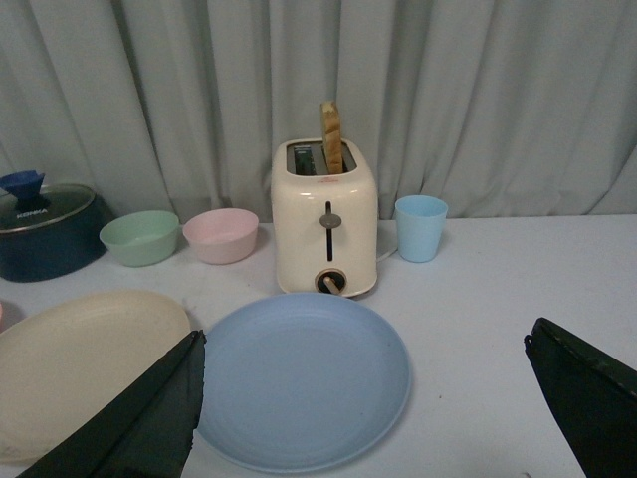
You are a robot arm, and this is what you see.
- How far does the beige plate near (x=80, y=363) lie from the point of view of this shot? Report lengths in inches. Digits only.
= 17
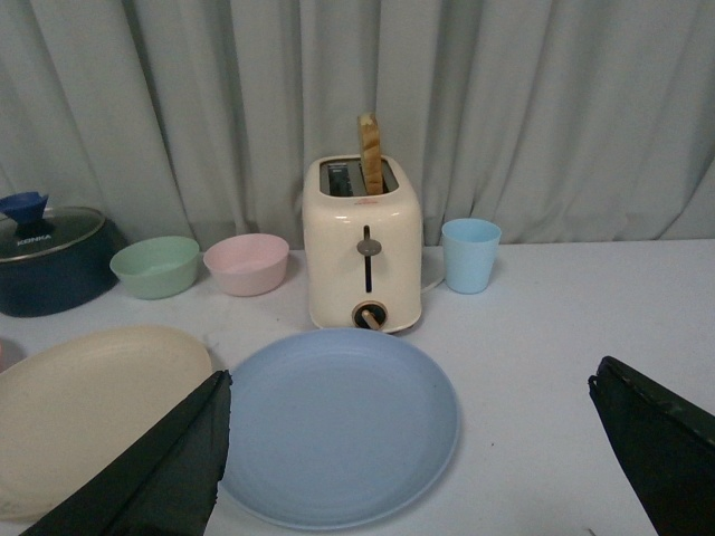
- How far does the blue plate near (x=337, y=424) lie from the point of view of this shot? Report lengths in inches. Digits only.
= 16
